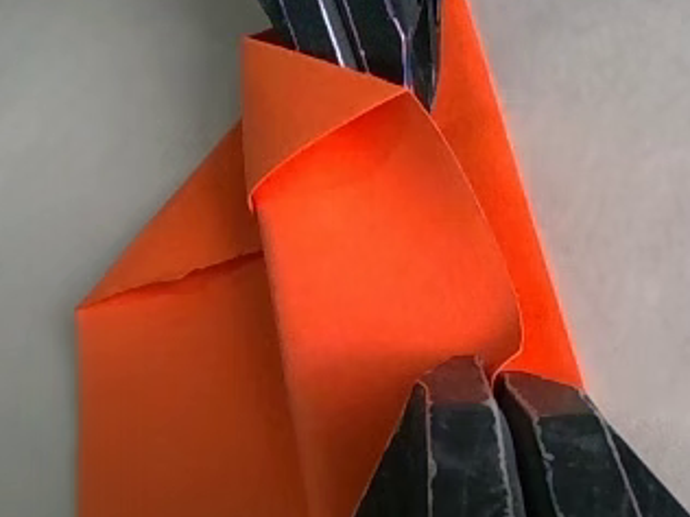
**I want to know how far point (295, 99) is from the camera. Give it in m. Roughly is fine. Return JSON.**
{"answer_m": 0.12}

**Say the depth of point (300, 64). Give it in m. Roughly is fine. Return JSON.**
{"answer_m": 0.12}

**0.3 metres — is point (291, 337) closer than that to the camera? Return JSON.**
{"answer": true}

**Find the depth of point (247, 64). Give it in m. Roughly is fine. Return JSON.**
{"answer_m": 0.13}

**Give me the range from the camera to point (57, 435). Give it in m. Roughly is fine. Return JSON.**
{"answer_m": 0.13}

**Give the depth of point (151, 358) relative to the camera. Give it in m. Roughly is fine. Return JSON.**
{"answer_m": 0.13}

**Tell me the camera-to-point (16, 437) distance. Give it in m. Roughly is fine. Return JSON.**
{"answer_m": 0.13}

